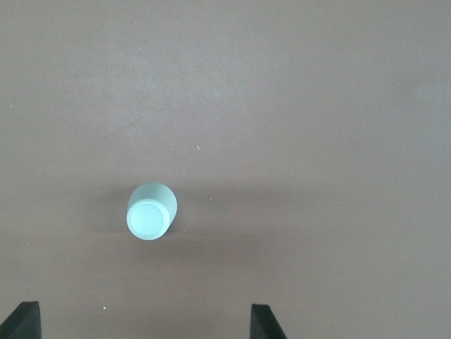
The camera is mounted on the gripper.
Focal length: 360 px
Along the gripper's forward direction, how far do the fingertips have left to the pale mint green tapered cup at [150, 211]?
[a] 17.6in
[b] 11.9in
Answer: [b]
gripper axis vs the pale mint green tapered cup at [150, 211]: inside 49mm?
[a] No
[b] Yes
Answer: [b]
